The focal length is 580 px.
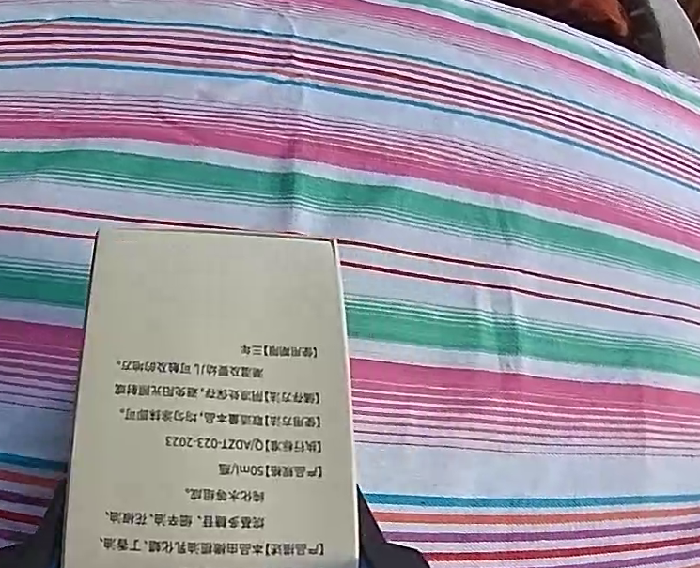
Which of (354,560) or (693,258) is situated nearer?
(354,560)

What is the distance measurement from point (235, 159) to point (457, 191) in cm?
8.0

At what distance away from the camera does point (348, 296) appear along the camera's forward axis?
174 mm

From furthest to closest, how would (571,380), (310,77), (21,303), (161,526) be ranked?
(310,77)
(571,380)
(21,303)
(161,526)

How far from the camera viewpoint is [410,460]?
0.153 m

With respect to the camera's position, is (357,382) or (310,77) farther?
(310,77)

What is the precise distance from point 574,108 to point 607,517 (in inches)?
7.25

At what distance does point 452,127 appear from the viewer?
22.3 centimetres

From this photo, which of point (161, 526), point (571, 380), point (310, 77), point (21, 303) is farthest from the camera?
point (310, 77)

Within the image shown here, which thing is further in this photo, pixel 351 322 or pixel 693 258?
pixel 693 258

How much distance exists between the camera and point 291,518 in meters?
0.089

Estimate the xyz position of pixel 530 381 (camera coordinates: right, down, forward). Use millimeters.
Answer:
(58, 29, 176)

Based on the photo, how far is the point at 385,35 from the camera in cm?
24.5

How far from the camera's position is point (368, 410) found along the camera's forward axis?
0.517 feet

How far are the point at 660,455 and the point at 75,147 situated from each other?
0.228 metres

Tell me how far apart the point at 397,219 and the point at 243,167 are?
2.11 inches

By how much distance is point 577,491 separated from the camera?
0.534ft

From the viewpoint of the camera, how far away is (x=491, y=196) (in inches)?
8.30

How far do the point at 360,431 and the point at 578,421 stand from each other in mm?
76

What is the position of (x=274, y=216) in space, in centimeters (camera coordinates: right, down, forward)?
(-2.3, -2.1, 18.0)

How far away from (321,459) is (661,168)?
24.8 cm

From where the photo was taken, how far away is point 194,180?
0.180 meters

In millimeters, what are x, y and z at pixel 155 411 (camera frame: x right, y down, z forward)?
(-32, 21, 91)
